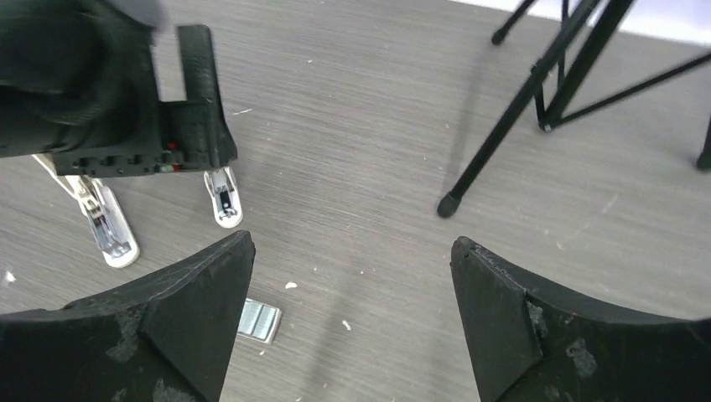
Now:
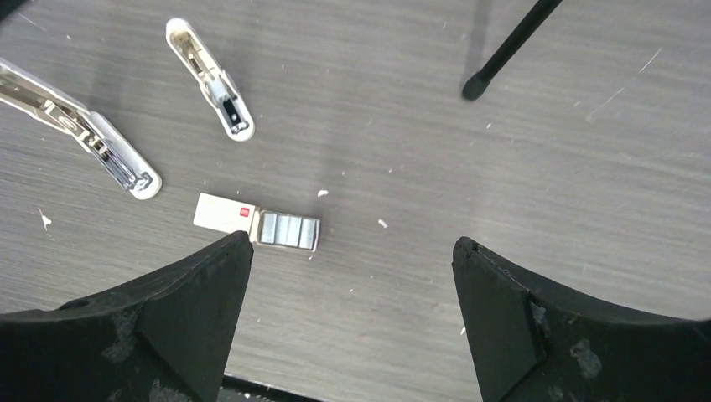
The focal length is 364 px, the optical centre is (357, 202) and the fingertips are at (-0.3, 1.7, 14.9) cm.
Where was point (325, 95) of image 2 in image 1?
[312, 200]
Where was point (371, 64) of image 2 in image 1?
[358, 179]
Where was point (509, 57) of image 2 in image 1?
[474, 176]
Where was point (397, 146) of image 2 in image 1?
[371, 250]
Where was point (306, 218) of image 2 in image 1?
[267, 305]
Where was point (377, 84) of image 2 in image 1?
[361, 195]
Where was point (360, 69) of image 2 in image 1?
[347, 183]
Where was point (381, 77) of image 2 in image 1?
[365, 191]
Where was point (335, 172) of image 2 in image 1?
[307, 267]
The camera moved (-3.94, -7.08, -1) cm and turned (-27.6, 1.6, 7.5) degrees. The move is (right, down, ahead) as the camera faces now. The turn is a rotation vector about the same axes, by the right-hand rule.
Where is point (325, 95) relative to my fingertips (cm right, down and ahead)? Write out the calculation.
In image 1: (312, 200)
Lens distortion: small
Without the rotation = (312, 200) rotated by (27.6, -1.6, -7.5) degrees = (283, 17)
Shift in y = 17 - 95 = -78 px
Pixels from centre = 17 - 202 = -185 px
Depth = (focal length × move down - pixels from centre × move ahead) / shift = (364 × (-7.08) - (-185) × (-1)) / (-78) = (-2577.12 - 185) / (-78) = -2762.12 / (-78) = 35.4 cm
Right of the camera = (x - centre x) × depth / focal length = (325 - 357) × 35.4 / 364 = -3.1 cm
Down from the camera = (y - centre y) × depth / focal length = (95 - 202) × 35.4 / 364 = -10.4 cm
Offset = (right, down, depth) - fingertips = (-3.1, -10.4, 35.4) - (-0.3, 1.7, 14.9) = (-2.8, -12.1, 20.5) cm
Would the fingertips close on that exact spot? no
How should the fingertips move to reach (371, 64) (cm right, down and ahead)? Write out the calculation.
In image 1: (358, 179)
Lens distortion: small
Without the rotation = (358, 179) rotated by (27.6, -1.6, -7.5) degrees = (330, -17)
Shift in y = -17 - 64 = -81 px
Pixels from centre = -17 - 202 = -219 px
Depth = (focal length × move down - pixels from centre × move ahead) / shift = (364 × (-7.08) - (-219) × (-1)) / (-81) = (-2577.12 - 219) / (-81) = -2796.12 / (-81) = 34.5 cm
Right of the camera = (x - centre x) × depth / focal length = (371 - 357) × 34.5 / 364 = 1.3 cm
Down from the camera = (y - centre y) × depth / focal length = (64 - 202) × 34.5 / 364 = -13.1 cm
Offset = (right, down, depth) - fingertips = (1.3, -13.1, 34.5) - (-0.3, 1.7, 14.9) = (1.6, -14.8, 19.6) cm
Would the fingertips close on that exact spot? no
